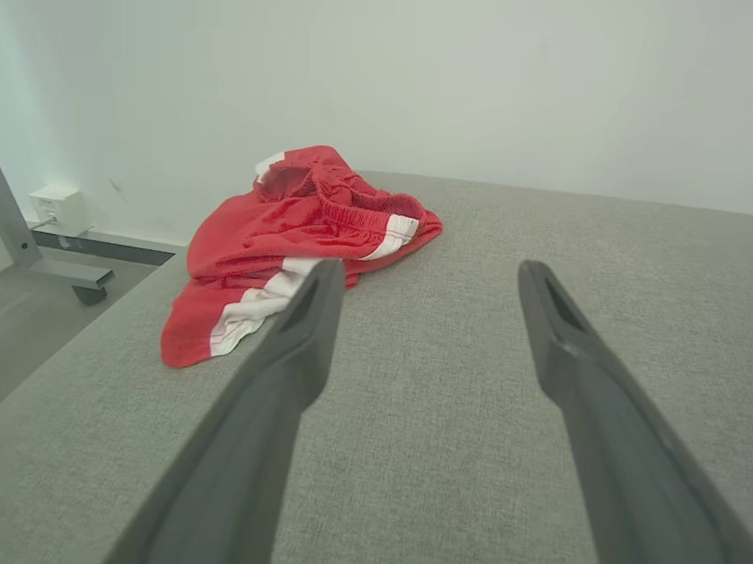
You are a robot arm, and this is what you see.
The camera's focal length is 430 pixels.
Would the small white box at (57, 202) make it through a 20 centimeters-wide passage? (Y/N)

Y

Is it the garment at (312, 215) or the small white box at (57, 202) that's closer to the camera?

The garment

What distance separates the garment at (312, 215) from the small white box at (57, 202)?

80.0 centimeters

